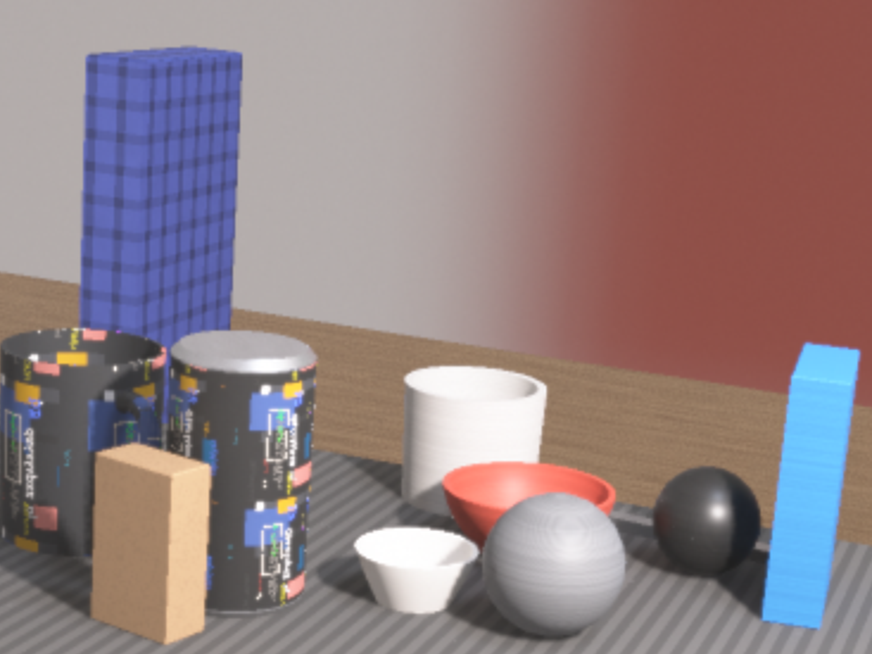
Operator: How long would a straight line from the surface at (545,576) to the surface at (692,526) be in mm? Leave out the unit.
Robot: 131
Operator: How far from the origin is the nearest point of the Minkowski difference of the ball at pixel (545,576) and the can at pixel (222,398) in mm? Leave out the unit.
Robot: 84
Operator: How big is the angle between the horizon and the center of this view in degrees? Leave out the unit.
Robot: 12
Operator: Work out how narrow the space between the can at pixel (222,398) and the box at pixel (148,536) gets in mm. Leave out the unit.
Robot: 9
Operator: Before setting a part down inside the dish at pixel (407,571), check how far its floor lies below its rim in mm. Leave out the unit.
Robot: 23
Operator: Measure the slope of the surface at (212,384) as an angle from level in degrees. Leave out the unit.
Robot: 90
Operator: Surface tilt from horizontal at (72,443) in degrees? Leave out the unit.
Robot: 89
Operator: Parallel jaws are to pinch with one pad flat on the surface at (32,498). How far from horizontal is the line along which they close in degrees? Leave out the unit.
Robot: 1
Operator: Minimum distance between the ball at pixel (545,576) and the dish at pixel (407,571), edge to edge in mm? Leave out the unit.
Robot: 9
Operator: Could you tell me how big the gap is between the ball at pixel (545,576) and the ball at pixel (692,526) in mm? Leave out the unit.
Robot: 68
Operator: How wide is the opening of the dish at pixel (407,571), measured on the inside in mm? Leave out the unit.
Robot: 54
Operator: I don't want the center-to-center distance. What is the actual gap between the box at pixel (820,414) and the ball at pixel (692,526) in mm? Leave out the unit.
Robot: 10
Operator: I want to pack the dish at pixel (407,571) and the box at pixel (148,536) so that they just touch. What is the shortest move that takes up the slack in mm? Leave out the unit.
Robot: 79
